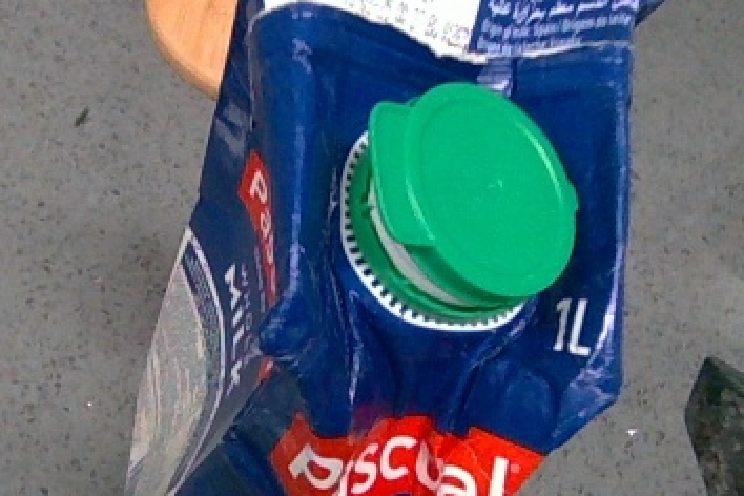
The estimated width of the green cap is 31 millimetres.
